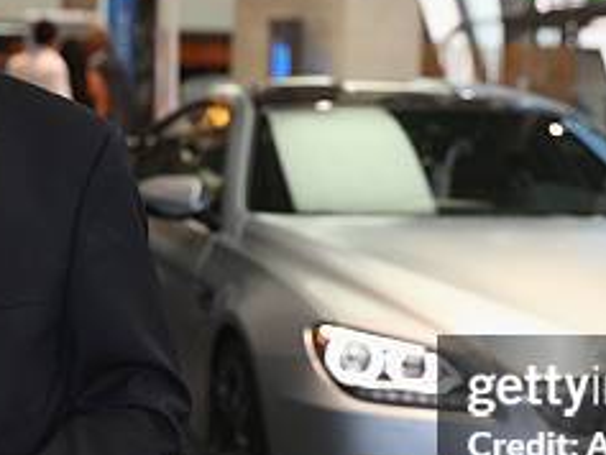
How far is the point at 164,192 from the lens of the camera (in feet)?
20.4

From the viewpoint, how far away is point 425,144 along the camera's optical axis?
6803 millimetres

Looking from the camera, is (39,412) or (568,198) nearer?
(39,412)

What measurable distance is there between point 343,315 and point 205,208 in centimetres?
91

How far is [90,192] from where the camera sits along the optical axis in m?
2.02

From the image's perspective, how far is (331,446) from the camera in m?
5.46

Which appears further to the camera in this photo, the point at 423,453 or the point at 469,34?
the point at 469,34

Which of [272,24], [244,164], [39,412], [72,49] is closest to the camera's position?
[39,412]

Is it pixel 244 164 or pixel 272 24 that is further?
pixel 272 24

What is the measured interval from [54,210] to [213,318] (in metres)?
4.24

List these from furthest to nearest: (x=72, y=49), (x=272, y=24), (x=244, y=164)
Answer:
(x=272, y=24) → (x=72, y=49) → (x=244, y=164)

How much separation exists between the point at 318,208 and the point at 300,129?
1.25 ft

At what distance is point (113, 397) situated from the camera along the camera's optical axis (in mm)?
2005

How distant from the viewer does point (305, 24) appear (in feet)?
65.2

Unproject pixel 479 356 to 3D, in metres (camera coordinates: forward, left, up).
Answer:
(5.11, -0.39, -0.29)

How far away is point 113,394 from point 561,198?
15.8 ft

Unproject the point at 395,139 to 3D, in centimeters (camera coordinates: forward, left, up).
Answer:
(682, -27, 26)

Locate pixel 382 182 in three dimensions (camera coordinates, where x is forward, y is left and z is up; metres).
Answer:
(6.68, -0.23, 0.13)

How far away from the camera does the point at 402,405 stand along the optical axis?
539 cm

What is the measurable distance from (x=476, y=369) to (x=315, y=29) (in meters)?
14.7

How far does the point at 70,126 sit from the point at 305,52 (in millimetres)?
17808

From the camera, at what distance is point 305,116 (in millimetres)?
6873

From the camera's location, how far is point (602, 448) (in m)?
4.70
